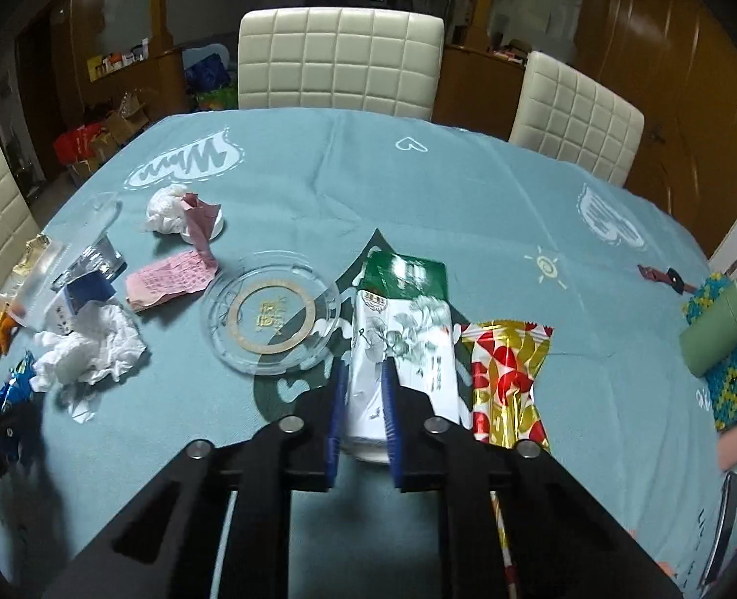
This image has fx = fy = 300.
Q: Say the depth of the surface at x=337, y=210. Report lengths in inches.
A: 10.0
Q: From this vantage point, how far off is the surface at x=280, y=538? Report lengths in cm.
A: 4.2
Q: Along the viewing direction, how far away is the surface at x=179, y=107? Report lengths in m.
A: 1.503
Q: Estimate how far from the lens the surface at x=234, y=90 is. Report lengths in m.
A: 1.876
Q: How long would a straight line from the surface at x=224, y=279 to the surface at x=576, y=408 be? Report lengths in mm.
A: 265
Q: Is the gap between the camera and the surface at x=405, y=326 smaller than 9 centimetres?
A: no
